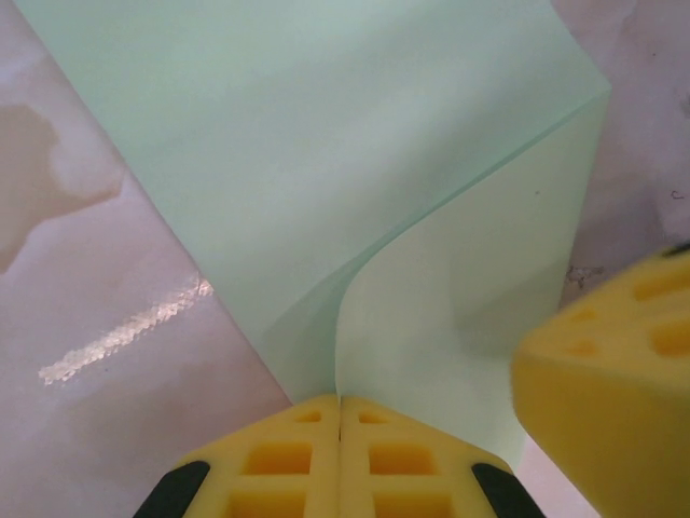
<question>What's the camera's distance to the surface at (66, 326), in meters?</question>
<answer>0.086m</answer>
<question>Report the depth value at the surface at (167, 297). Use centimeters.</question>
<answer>8.8cm</answer>
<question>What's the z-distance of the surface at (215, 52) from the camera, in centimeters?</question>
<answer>8.6cm</answer>
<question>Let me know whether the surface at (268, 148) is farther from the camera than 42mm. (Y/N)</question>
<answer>Y</answer>
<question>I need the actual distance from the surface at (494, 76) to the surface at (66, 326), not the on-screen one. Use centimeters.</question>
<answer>10.7cm</answer>
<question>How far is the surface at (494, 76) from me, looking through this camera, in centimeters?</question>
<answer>9.5cm</answer>
